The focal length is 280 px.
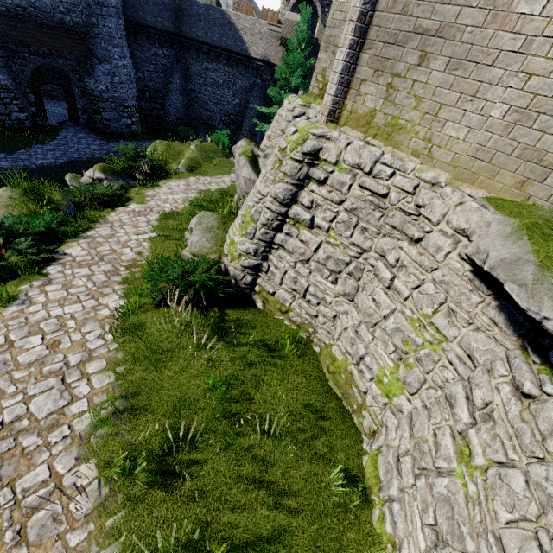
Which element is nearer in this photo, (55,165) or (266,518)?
(266,518)

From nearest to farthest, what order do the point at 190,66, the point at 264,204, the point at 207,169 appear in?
the point at 264,204 → the point at 207,169 → the point at 190,66

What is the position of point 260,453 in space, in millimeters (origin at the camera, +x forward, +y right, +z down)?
(4676, -270, 2988)

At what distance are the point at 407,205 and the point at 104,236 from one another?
8.92 m

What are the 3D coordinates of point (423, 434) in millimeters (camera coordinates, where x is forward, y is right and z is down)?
(4145, 2208, 2364)

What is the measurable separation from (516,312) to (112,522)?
19.3 ft

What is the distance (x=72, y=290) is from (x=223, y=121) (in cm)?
2782

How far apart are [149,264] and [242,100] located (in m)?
25.6

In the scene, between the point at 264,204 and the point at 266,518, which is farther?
the point at 264,204

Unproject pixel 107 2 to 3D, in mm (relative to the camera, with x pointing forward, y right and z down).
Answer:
(20406, -12467, -20247)

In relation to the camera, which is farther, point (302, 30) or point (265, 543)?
point (302, 30)

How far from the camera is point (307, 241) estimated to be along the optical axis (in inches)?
250

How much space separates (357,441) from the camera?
17.0 feet

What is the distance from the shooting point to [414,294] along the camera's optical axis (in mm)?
4742

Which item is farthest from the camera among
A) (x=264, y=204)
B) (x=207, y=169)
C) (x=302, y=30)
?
(x=302, y=30)

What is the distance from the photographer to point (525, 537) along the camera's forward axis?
261 cm

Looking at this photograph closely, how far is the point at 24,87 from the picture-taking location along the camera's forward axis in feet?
66.5

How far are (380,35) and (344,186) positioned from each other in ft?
8.34

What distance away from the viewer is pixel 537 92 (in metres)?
3.77

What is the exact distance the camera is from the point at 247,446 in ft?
15.4

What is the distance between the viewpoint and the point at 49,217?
8680 mm

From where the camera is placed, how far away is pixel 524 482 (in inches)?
109

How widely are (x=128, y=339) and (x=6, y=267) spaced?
155 inches
